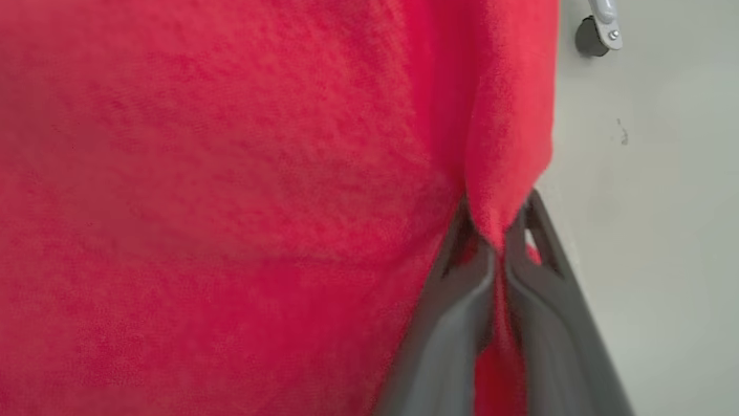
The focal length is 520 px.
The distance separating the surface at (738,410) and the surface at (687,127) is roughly 17.4 inches.
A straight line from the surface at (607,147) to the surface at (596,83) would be 4.3 inches long.
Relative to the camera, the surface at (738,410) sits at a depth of 26.8 inches.
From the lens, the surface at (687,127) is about 30.5 inches away.
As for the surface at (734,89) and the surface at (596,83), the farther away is the surface at (734,89).
